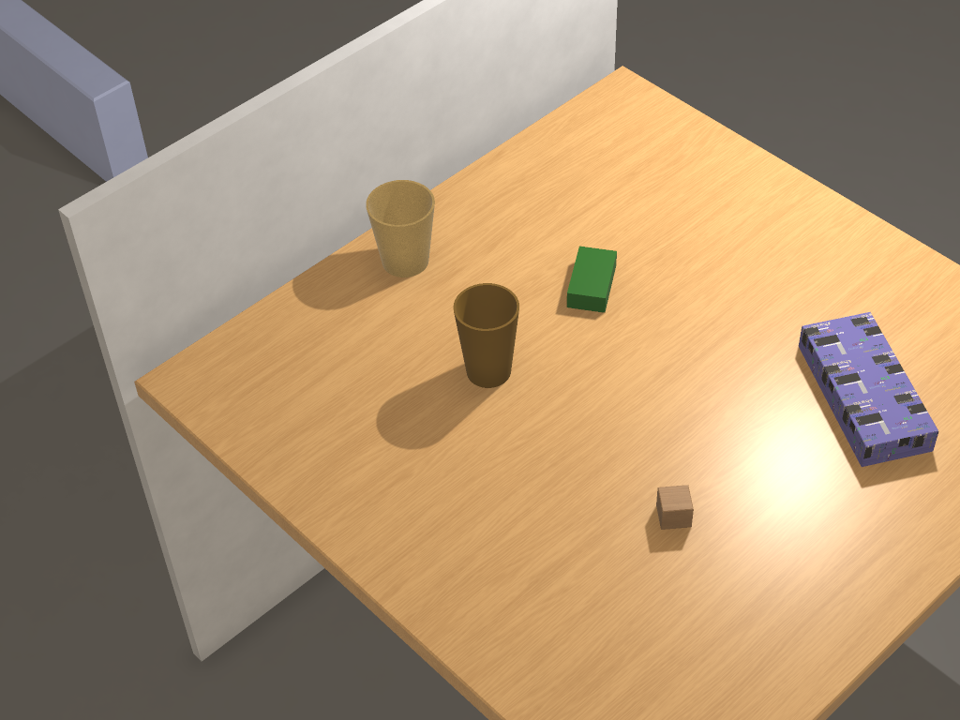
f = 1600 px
The distance from the camera to the cup at pixel x=487, y=345 is 1.8 meters.
The camera is separated from the box at pixel x=867, y=389 by 1.8 meters.
Relative to the camera, the cube at pixel x=674, y=507 sits at a depth of 1.7 meters.
The distance from the camera to the surface at x=61, y=567 is 2.5 meters.
The real-world distance between the cup at pixel x=487, y=345 and the cube at pixel x=674, y=507 is approximately 0.3 meters.
Out of the surface at x=856, y=356 and the surface at x=582, y=23, the one further from the camera is the surface at x=582, y=23.
The estimated depth of the surface at x=447, y=42 from the camera is 2.0 meters.
Along the camera's viewing axis, the surface at x=922, y=260 is 2.0 meters out.
